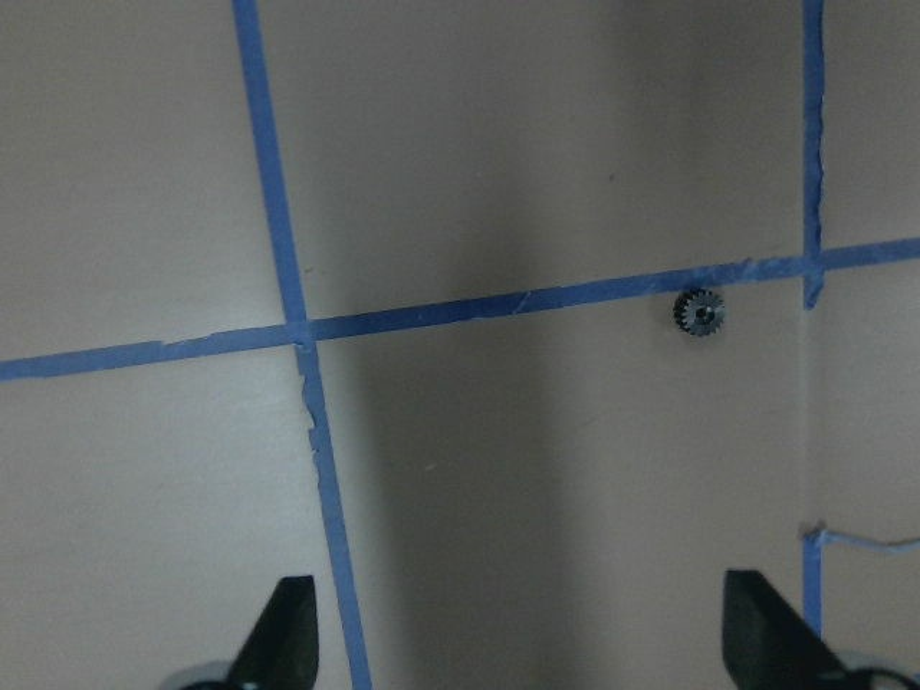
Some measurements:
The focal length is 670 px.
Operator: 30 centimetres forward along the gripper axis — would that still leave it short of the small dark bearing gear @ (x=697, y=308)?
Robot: no
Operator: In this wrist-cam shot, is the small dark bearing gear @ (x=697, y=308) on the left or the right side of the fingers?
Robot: To line up with the small dark bearing gear @ (x=697, y=308), the gripper must shift right.
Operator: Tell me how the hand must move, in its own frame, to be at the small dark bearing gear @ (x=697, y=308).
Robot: The fingertips will meet the small dark bearing gear @ (x=697, y=308) after a gripper-frame move of 9.4 centimetres right, 5.8 centimetres up and 15.6 centimetres forward.
